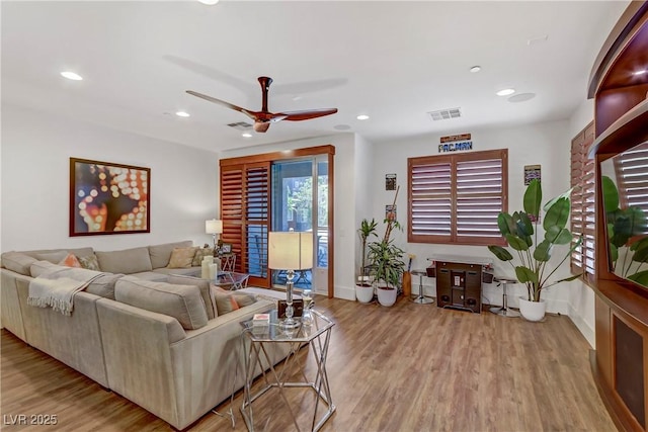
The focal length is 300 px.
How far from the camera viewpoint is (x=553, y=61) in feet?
8.48

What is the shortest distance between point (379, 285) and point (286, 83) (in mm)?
3339

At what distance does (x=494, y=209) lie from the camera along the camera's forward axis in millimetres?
4660

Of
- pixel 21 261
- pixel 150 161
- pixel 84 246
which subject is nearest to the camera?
pixel 21 261

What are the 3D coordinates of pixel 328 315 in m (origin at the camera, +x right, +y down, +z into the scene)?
(0.06, 1.39, 4.23)

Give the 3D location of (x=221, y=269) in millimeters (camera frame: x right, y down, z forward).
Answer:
(-1956, 1021, 5730)

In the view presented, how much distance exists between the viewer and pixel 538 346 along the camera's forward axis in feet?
10.5

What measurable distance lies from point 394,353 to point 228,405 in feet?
5.42

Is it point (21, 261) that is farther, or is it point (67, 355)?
point (21, 261)

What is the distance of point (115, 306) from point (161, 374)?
2.06 ft

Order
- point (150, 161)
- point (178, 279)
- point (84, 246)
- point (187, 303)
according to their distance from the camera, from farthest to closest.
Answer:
point (150, 161), point (84, 246), point (178, 279), point (187, 303)

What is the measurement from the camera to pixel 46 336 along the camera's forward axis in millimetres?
2809

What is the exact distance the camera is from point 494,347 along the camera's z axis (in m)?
3.21

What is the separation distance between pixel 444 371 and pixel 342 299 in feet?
7.90

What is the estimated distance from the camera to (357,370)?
8.95ft

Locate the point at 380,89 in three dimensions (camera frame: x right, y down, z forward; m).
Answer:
(0.60, -1.34, 3.19)

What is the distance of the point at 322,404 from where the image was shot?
88.0 inches

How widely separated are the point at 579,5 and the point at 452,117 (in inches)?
86.9

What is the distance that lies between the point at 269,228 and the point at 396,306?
105 inches

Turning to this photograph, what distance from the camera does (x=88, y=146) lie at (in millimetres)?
4504

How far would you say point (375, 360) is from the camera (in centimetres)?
292

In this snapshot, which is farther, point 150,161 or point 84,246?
point 150,161

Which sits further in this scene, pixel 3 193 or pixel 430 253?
pixel 430 253
